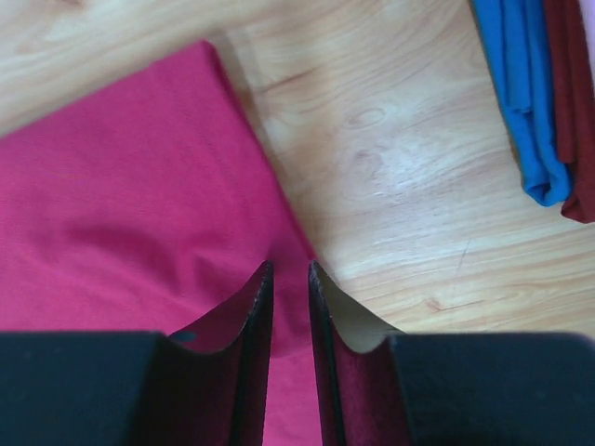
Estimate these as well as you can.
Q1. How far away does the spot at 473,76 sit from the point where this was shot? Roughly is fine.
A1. I'd say 13 centimetres.

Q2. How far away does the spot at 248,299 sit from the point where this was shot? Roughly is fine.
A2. I'd say 10 centimetres.

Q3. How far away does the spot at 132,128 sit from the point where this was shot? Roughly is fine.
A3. I'd say 14 centimetres.

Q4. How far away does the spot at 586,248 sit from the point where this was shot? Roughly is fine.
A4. I'd say 15 centimetres.

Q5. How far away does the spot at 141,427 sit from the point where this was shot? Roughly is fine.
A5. I'd say 3 centimetres.

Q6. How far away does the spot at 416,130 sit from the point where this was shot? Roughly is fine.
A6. I'd say 14 centimetres.

